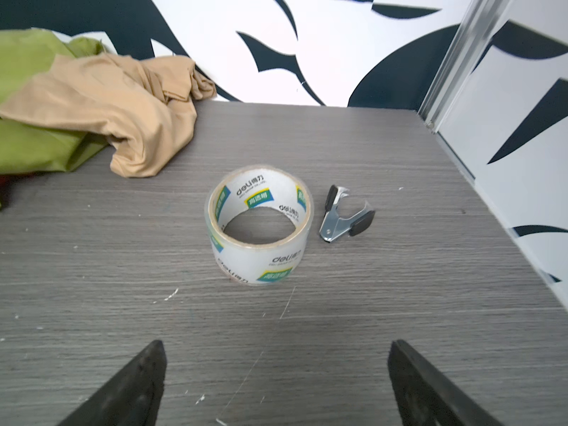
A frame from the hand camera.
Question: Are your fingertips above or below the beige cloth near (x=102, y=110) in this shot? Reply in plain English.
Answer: In the shot, the fingertips are below the beige cloth near (x=102, y=110).

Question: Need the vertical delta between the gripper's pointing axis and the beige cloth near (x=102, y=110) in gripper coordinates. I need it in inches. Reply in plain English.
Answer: About 2.7 inches up.

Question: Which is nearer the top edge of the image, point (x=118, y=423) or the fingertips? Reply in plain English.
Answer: The fingertips are nearer the top of the image than point (x=118, y=423).

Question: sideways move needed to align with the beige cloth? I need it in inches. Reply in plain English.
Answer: It's 6.8 inches to the left.

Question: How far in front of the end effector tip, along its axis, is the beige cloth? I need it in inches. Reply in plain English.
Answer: 7.6 inches.

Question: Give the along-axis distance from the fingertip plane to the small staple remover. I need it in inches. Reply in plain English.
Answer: 5.4 inches in the pointing direction.

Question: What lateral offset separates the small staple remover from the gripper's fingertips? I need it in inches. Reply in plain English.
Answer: About 2.1 inches to the right, I think.

